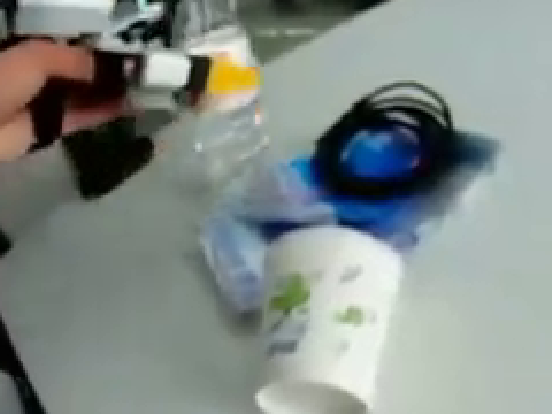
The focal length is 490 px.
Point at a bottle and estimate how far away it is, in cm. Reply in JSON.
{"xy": [219, 136], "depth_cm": 37.9}
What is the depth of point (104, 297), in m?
0.354
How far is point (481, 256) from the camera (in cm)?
29.2
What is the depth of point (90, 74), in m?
0.259
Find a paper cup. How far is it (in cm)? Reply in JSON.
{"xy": [332, 281], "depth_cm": 22.5}
